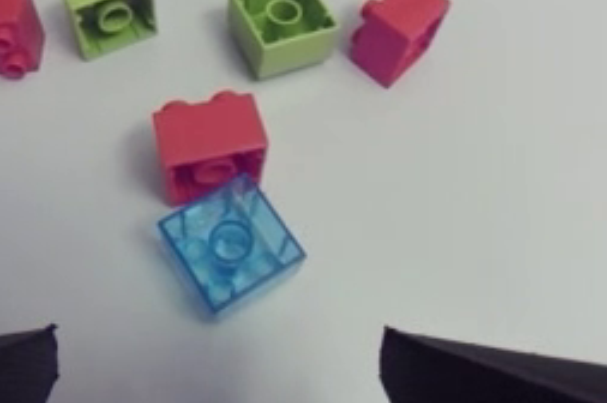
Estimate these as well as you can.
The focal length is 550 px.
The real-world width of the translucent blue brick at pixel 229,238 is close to 3.1 cm.
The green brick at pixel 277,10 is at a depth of 19.6 cm.
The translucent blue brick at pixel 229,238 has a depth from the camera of 15.7 cm.
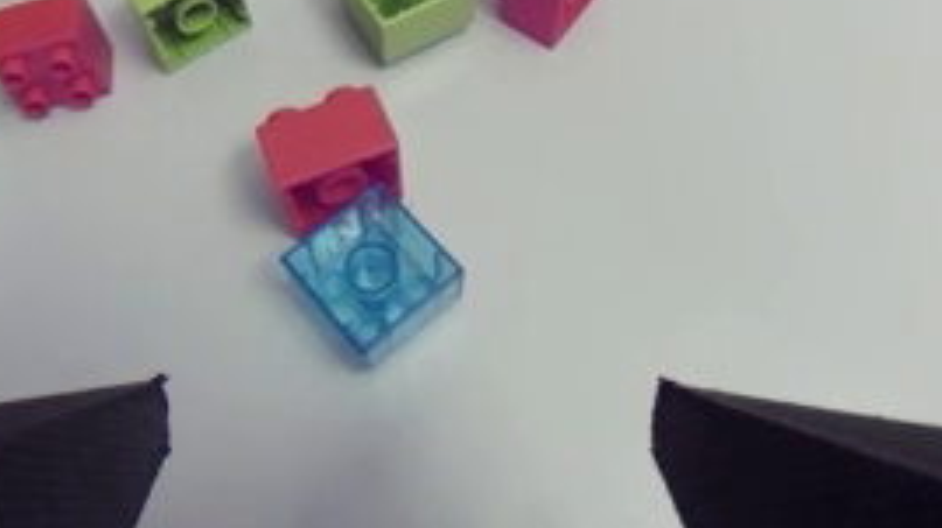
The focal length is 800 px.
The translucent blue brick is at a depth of 18.7 cm.
